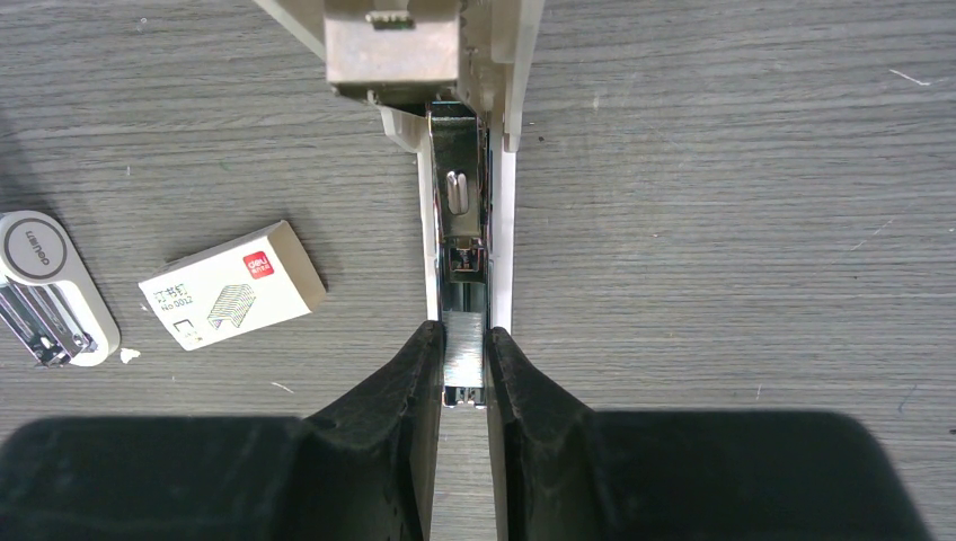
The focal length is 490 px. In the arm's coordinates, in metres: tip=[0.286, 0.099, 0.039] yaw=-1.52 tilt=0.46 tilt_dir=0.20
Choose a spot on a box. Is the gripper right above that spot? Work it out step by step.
Box: at (244, 286)
Going straight down, the gripper lands at: (462, 335)
Offset right in the picture ≈ -0.075 m
Offset up in the picture ≈ 0.009 m
Picture right, in the arm's axes = (cos(yaw), sin(yaw)) = (cos(-1.52), sin(-1.52)) = (0.051, -0.999)
Picture up, in the arm's axes = (-sin(yaw), cos(yaw)) = (0.999, 0.051)
Move = offset right · picture right + offset up · picture up = -0.075 · (0.051, -0.999) + 0.009 · (0.999, 0.051) = (0.005, 0.075) m
Target = tip + move = (0.286, 0.099) + (0.005, 0.075) = (0.291, 0.174) m
Length of the move = √(0.005² + 0.075²) = 0.075 m
Lined up (within 0.02 m)? 0.075 ≥ 0.02, so no
